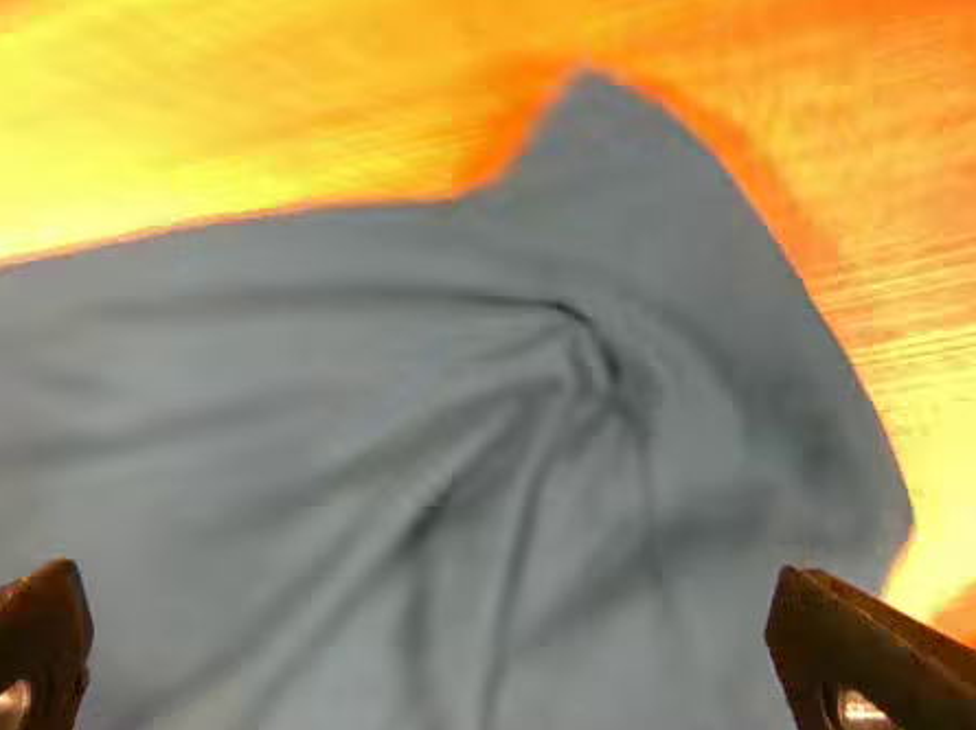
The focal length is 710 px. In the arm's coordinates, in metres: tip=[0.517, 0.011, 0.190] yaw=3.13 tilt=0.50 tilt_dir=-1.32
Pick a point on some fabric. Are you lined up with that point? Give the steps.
Fabric: pixel (430, 450)
Going straight down, the gripper lands at: (513, 446)
Error right in the image ≈ -0.034 m
Error up in the image ≈ -0.002 m
Image right, in the arm's axes = (cos(yaw), sin(yaw)) = (cos(3.13), sin(3.13)) = (-1.000, 0.012)
Image up, in the arm's axes = (-sin(yaw), cos(yaw)) = (-0.012, -1.000)
Move = error right × image right + error up × image up = -0.034 × (-1.000, 0.012) + (-0.002) × (-0.012, -1.000) = (0.034, 0.002) m
Goal = tip + move = (0.517, 0.011) + (0.034, 0.002) = (0.551, 0.013) m
Length of the move = √(0.034² + 0.002²) = 0.034 m
Lined up (within 0.02 m)? 0.034 ≥ 0.02, so no
